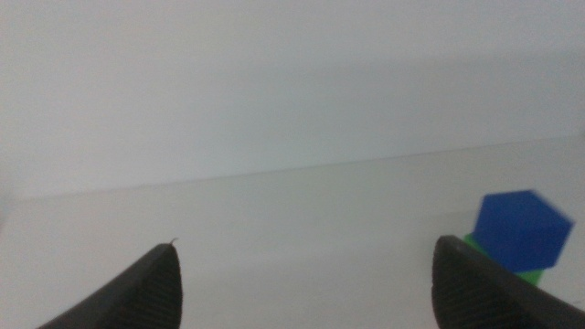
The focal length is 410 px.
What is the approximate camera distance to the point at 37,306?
436mm

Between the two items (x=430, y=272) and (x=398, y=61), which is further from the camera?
(x=398, y=61)

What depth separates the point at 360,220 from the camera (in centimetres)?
59.9

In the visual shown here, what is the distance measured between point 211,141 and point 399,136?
32.8 cm

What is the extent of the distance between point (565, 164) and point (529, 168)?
68 mm

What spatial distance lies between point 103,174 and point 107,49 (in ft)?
0.609

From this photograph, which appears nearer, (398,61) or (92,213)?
(92,213)

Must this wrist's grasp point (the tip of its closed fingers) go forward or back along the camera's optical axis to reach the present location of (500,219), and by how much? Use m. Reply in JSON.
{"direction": "forward", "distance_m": 0.235}

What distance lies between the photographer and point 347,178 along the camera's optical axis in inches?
27.09

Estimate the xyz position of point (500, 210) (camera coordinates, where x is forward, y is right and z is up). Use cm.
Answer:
(36.1, 18.1, -4.0)

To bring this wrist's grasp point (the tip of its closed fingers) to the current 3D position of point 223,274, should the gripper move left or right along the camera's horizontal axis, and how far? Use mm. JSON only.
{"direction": "left", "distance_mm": 85}

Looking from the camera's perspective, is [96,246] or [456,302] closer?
[456,302]

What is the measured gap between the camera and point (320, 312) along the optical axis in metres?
0.445

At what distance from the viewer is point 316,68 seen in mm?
625

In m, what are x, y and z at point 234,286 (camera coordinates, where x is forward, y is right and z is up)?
(0.473, -0.066, -0.139)

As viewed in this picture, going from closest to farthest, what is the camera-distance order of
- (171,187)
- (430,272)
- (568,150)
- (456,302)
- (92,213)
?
(456,302) < (430,272) < (92,213) < (171,187) < (568,150)

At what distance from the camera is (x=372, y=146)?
0.725m

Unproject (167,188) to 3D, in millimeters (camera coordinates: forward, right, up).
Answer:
(640, -192, -37)

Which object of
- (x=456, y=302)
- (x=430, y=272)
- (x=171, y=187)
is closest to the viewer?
(x=456, y=302)

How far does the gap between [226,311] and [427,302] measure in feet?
0.726

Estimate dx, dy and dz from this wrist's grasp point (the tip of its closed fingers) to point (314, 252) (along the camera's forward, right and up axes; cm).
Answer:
(41.1, 2.5, -8.2)

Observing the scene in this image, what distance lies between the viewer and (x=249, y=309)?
445mm

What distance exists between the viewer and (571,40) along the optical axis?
2.398 feet

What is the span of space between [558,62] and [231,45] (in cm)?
58.8

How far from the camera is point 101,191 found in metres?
0.625

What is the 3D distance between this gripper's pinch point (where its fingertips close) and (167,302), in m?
0.038

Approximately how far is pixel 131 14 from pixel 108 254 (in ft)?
0.979
